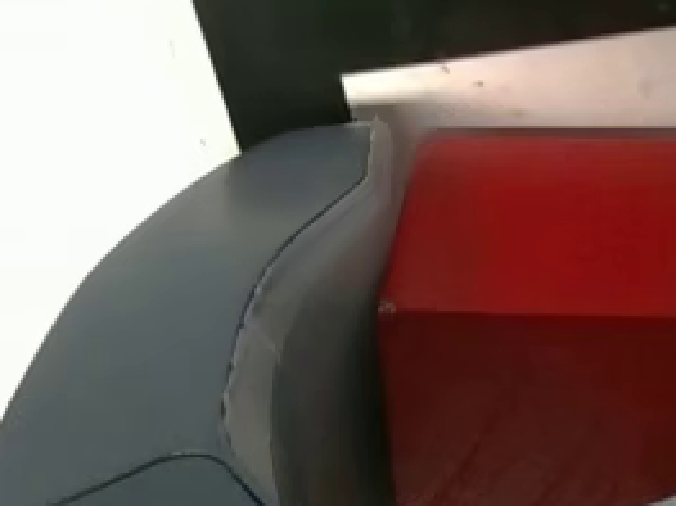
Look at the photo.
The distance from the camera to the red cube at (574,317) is 4 inches.
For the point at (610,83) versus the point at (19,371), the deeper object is the point at (19,371).
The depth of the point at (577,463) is 4 inches.
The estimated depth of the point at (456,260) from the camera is 5 inches.
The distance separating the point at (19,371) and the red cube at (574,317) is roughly 5 inches.
